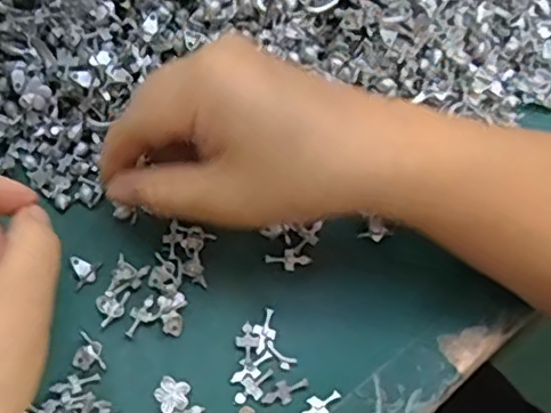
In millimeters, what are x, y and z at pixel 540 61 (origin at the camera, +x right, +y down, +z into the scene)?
(138, -76, 376)

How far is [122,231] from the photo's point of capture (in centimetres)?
30.8

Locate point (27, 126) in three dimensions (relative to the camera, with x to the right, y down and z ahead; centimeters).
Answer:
(-12.0, -3.9, 31.2)

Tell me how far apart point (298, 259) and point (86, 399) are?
0.380 ft

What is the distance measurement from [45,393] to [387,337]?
155mm

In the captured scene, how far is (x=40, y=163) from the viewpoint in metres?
0.311

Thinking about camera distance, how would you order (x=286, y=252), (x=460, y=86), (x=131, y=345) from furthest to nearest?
(x=460, y=86)
(x=286, y=252)
(x=131, y=345)

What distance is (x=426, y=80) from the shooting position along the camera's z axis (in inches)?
13.66

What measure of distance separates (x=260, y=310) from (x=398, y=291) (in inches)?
2.62

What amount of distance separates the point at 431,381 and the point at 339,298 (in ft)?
0.176

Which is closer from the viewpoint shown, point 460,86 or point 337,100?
point 337,100

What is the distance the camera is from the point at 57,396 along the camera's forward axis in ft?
0.885

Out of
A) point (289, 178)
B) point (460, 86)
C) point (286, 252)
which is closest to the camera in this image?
point (289, 178)

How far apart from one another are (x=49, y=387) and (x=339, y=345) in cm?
13.0

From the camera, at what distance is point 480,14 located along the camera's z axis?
0.351 m

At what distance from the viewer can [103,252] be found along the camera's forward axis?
0.301 meters

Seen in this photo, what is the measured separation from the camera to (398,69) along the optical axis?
1.099ft

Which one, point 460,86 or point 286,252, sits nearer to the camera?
point 286,252

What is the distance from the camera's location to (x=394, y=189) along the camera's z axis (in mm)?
254

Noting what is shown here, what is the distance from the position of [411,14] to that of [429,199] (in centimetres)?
11.3

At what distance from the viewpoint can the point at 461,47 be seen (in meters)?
0.352

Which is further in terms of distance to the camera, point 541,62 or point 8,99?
point 541,62

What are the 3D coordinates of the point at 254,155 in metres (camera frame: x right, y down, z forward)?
(-0.008, -0.018, 0.242)
